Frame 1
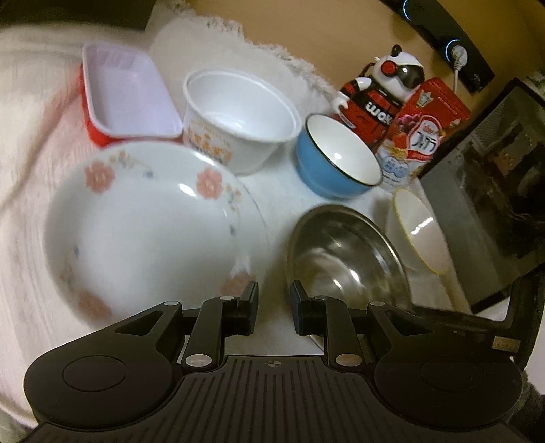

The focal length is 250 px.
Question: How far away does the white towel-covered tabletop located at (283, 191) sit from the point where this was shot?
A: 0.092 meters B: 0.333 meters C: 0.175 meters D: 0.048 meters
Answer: B

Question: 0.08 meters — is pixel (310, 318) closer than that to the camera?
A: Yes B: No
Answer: B

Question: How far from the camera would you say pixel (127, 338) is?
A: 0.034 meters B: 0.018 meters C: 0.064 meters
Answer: C

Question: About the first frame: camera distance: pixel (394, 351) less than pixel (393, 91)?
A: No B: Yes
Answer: B

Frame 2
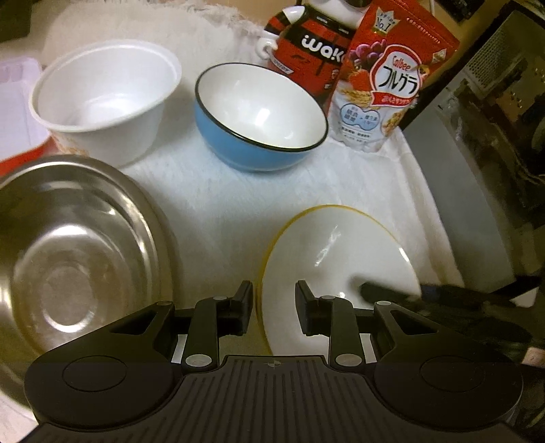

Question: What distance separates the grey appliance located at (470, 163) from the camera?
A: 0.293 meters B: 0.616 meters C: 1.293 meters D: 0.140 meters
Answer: A

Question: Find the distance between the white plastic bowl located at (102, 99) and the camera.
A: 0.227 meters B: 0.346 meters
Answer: A

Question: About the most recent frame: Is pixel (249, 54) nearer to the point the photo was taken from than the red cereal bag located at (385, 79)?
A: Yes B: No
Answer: B

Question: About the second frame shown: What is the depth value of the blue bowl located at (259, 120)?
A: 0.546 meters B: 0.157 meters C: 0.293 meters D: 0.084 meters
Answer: C

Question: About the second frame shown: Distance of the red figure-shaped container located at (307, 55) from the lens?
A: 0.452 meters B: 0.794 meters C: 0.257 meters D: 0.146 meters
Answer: C

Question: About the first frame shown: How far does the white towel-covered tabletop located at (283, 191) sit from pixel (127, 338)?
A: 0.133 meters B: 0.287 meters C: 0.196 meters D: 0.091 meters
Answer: B

